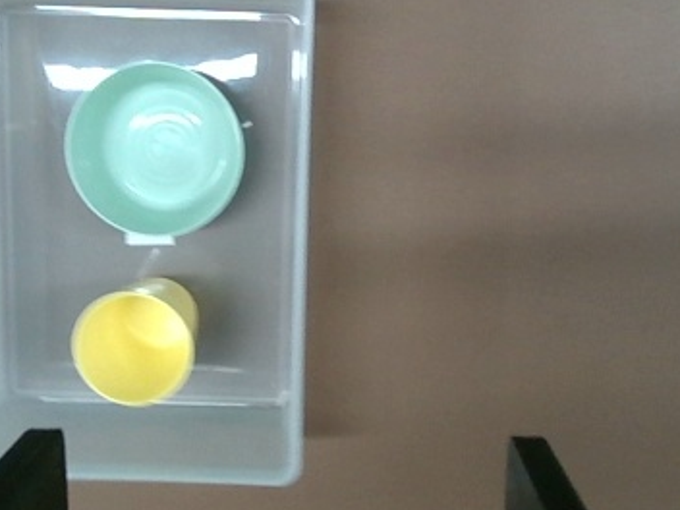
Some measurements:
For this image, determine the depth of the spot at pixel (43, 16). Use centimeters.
53.0

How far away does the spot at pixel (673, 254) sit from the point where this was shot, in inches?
22.5

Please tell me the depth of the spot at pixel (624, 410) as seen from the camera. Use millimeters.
596

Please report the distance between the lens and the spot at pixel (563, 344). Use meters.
0.585

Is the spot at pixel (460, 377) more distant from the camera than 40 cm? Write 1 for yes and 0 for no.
1

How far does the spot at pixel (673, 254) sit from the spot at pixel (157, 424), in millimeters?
408

